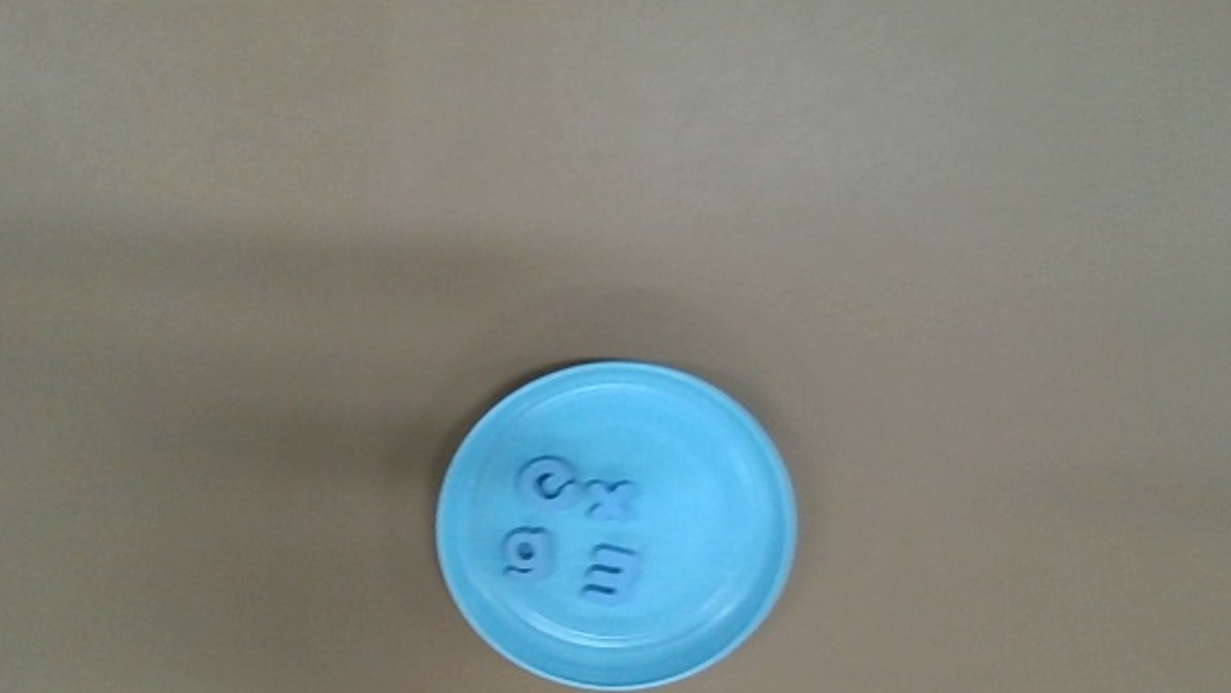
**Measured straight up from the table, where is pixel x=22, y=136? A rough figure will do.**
0 mm

